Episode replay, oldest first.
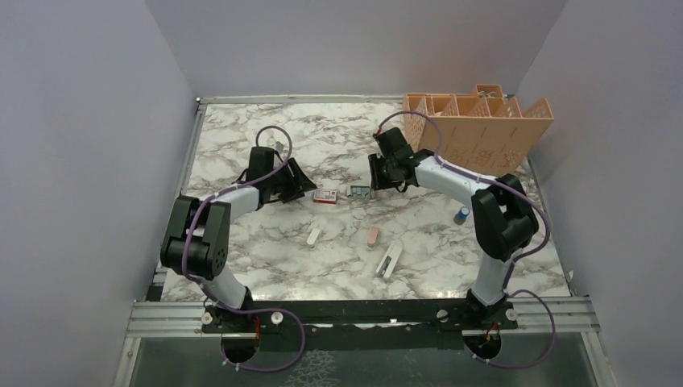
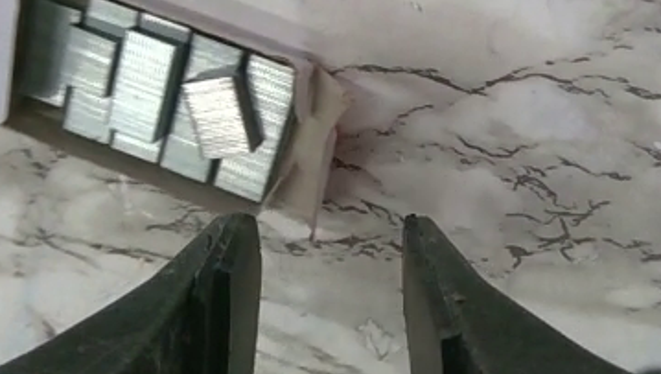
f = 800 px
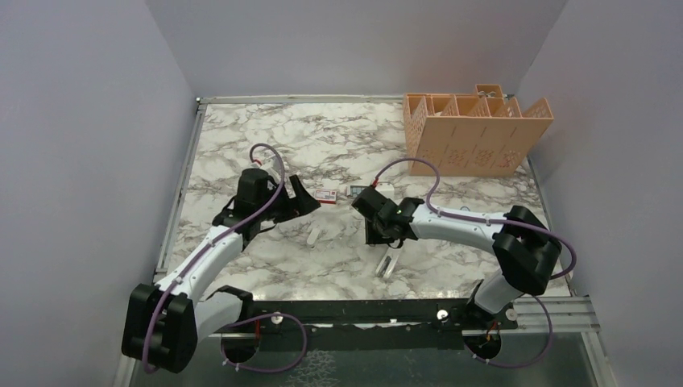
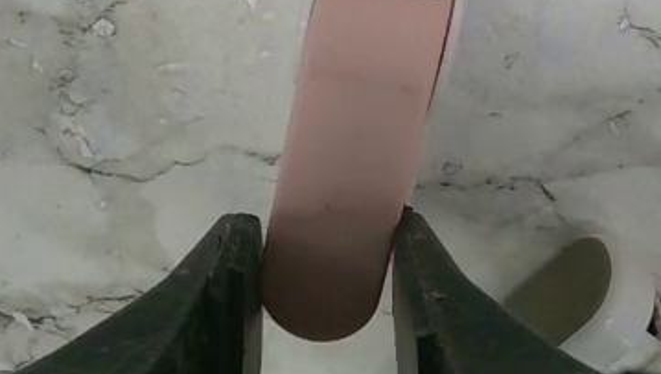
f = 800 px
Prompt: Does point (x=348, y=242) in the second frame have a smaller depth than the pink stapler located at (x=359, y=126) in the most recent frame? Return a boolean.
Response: false

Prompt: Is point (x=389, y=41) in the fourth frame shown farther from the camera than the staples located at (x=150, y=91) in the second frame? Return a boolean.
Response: false

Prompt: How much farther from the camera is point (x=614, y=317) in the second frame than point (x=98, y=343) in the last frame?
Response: 0.104 metres

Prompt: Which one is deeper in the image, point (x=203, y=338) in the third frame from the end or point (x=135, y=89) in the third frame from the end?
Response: point (x=135, y=89) in the third frame from the end

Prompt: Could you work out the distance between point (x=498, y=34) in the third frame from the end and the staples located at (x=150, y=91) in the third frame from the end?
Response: about 0.080 metres

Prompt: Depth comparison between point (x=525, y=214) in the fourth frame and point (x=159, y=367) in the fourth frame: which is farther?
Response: point (x=525, y=214) in the fourth frame

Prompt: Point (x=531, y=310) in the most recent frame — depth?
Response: about 0.171 metres

